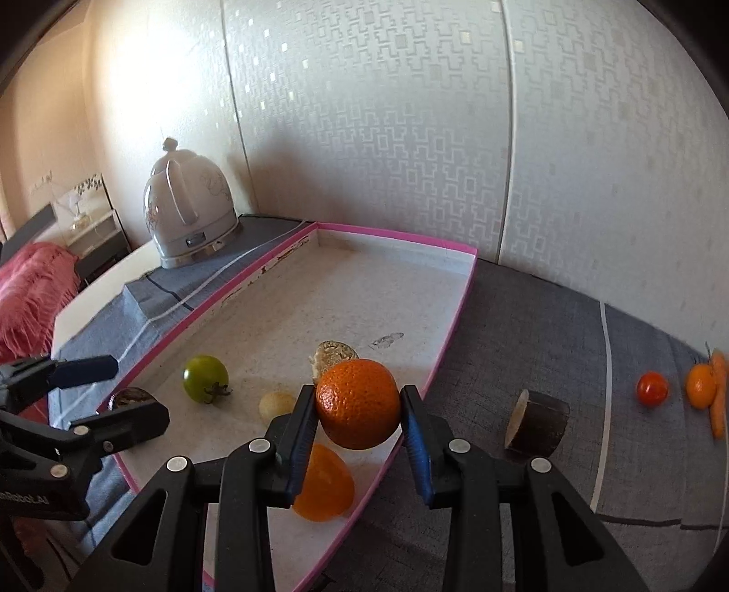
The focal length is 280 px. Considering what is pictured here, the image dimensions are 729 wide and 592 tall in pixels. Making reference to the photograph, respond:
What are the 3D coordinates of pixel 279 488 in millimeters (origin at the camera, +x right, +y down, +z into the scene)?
(-21, 47, 64)

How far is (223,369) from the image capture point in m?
0.170

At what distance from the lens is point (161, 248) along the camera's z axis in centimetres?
34.5

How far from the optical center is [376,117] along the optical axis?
23.9 cm

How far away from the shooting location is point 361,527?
0.356ft

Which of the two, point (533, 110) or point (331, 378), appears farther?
point (533, 110)

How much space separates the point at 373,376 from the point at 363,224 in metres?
0.274

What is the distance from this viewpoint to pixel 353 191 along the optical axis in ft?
1.045

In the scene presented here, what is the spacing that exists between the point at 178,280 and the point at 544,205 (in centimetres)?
43.8

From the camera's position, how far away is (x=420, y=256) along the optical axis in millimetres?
267

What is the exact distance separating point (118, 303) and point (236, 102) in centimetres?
36.3

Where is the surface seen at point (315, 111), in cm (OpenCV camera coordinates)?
(-5.1, -25.0, 26.8)

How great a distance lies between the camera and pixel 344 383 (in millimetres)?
104

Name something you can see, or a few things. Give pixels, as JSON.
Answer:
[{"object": "cherry tomato", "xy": [652, 388]}, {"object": "small orange fruit", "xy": [701, 386]}]

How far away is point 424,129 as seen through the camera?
22.1cm

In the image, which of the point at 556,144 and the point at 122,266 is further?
the point at 122,266

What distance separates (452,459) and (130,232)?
81.32 inches

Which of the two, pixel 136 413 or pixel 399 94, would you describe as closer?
pixel 136 413
